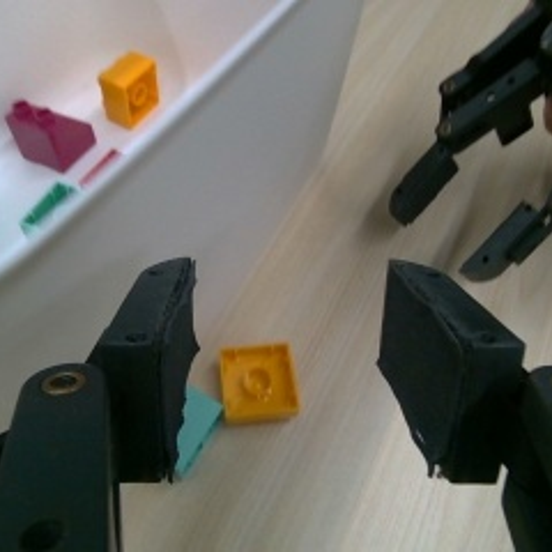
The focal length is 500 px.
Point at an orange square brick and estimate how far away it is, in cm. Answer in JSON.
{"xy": [261, 389], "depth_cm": 21.7}
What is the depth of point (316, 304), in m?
0.252
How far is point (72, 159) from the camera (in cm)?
28.9
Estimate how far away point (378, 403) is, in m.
0.225
